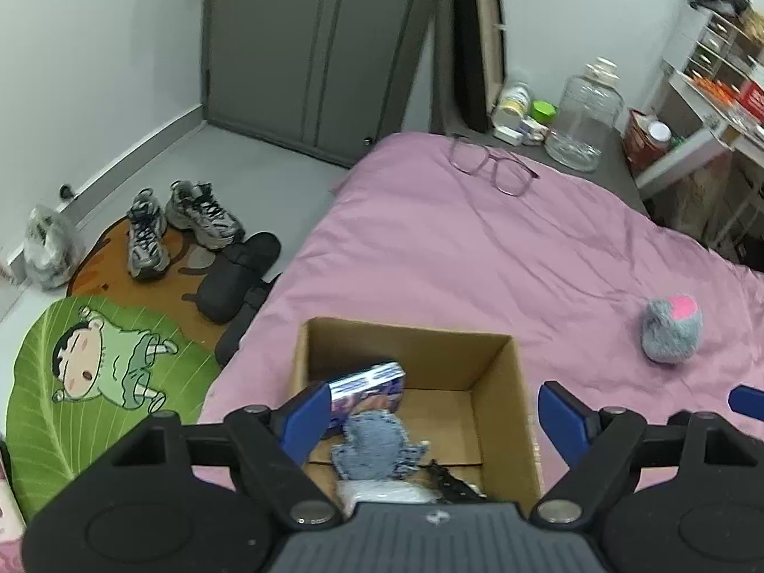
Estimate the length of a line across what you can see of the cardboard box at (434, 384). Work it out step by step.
True size ~ 16.9 cm
Edge pixels: (308, 321), (532, 433)
Size in the image = sqrt((532 - 308)**2 + (433 - 321)**2) = 250 px
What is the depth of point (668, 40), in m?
0.822
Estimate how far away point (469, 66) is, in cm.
71.2
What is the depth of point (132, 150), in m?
1.025
